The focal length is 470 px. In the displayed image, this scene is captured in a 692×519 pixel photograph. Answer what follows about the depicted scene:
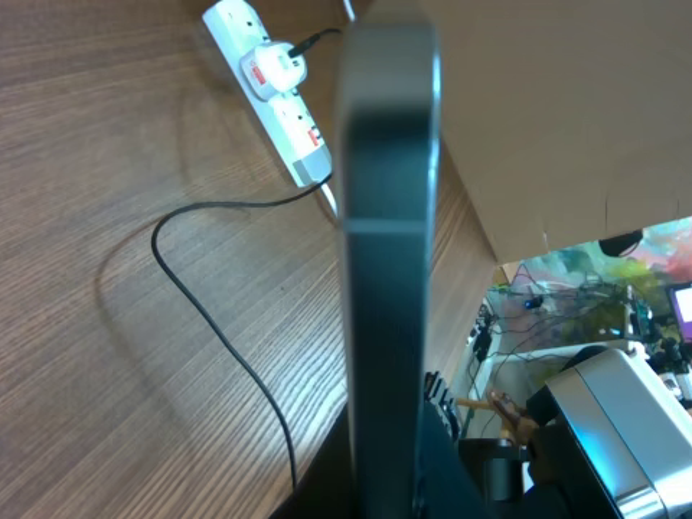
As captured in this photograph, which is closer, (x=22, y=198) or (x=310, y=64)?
(x=22, y=198)

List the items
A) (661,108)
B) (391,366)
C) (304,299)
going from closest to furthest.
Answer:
1. (391,366)
2. (304,299)
3. (661,108)

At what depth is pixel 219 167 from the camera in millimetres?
464

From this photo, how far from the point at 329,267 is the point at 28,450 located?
323 millimetres

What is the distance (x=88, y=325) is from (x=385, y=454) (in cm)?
34.3

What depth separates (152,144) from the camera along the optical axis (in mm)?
416

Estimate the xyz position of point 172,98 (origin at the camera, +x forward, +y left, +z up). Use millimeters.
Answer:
(441, 157, 146)

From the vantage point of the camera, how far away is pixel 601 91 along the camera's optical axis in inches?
27.36

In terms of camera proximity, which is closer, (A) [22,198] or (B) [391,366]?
(B) [391,366]

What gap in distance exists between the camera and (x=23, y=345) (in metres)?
0.32

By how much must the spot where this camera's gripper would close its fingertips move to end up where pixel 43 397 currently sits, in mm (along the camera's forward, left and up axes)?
(224, 202, -55)

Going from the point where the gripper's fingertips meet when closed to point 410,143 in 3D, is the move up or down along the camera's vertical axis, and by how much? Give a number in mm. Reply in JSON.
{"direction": "up", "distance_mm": 45}

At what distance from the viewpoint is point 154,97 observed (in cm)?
42.8

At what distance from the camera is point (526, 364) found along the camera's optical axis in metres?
2.51

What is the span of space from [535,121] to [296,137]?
1.513 ft

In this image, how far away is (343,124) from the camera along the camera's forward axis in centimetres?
4.3

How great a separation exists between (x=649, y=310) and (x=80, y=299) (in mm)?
2375

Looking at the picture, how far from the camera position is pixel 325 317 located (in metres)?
0.53

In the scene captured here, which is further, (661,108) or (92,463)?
(661,108)

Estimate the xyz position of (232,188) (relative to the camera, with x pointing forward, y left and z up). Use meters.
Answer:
(0.471, 0.110, 0.070)

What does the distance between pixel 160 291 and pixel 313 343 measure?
176 mm

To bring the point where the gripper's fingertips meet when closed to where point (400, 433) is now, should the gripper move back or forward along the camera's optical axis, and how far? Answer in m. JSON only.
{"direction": "back", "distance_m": 0.036}

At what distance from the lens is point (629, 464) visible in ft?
0.35

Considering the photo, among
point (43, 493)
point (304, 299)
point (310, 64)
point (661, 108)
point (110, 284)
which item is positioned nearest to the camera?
point (43, 493)

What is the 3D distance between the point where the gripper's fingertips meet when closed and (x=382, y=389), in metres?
0.04

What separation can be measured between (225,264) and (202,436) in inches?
5.89

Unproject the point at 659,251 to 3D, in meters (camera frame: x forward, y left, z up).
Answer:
(2.140, -1.532, 0.038)
